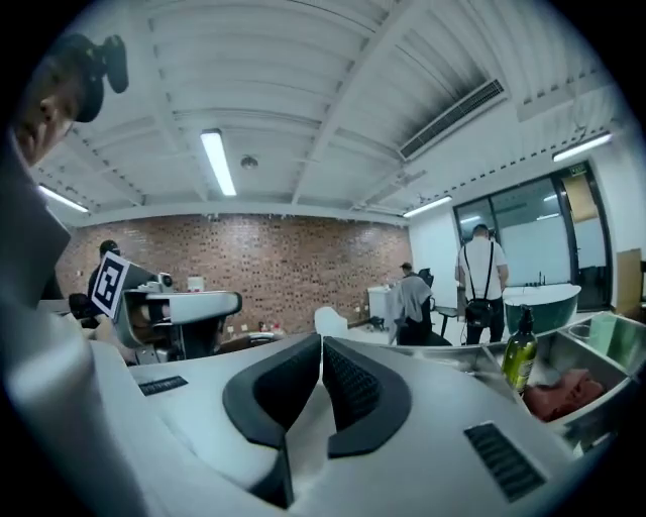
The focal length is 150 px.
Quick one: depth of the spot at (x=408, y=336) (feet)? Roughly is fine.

Around 6 ft

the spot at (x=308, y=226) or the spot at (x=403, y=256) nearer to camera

The spot at (x=308, y=226)

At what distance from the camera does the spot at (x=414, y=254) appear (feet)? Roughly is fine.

Around 20 ft

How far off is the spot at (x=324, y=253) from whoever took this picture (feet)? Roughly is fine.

Around 15 ft

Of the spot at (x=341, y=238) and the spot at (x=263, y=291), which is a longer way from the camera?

The spot at (x=341, y=238)

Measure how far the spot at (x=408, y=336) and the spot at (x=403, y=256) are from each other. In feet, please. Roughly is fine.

Around 17 ft

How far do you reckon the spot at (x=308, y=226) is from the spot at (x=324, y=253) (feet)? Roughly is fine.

Around 3 ft

